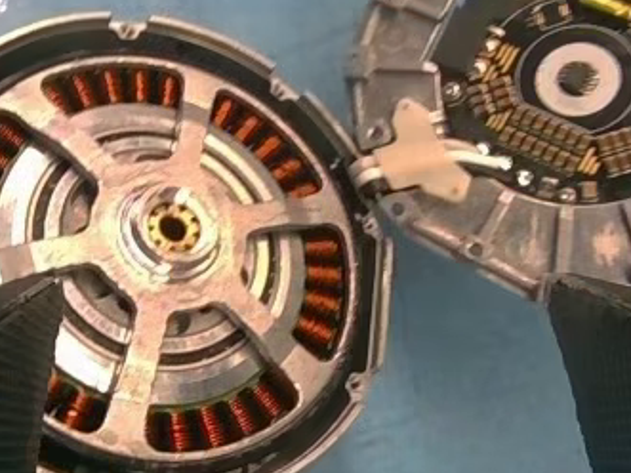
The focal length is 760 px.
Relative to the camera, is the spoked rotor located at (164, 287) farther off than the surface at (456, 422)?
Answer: no
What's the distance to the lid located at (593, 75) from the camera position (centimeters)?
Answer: 15.7
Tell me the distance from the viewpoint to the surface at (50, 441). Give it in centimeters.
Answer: 11.7
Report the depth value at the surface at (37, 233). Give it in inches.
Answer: 5.0
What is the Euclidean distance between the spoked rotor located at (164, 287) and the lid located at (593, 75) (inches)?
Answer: 3.7
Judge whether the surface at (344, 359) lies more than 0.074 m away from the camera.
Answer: yes
